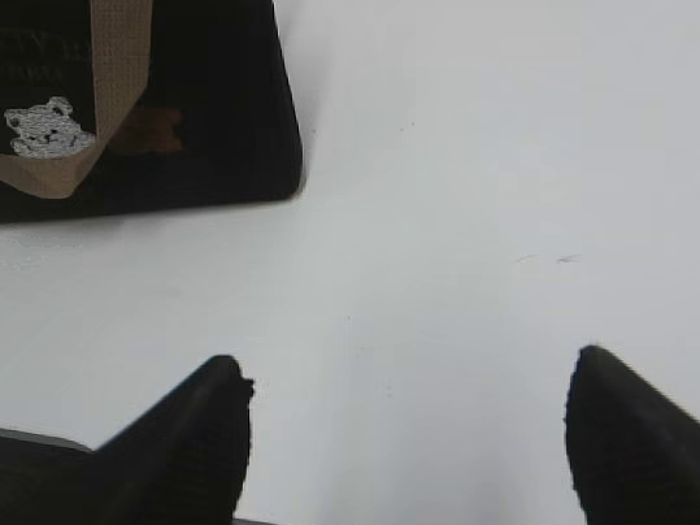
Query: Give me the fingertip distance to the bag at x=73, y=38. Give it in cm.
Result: Distance is 26.9 centimetres.
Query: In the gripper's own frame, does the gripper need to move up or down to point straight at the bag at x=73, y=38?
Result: It's up in the gripper's frame.
